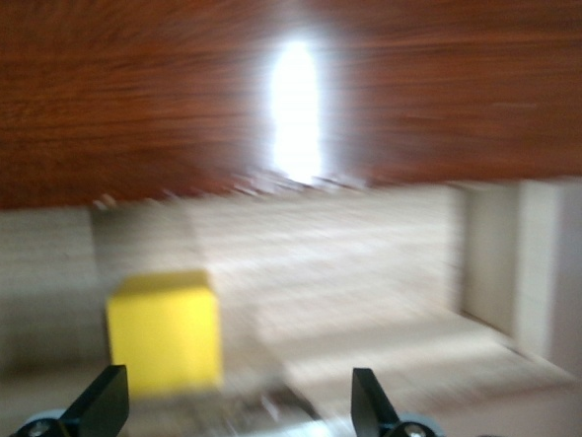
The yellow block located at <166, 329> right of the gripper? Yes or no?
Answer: No.
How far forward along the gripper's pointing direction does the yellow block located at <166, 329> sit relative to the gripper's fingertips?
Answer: Only counting the approach direction, the yellow block located at <166, 329> is forward of the fingertip plane by 4.1 cm.
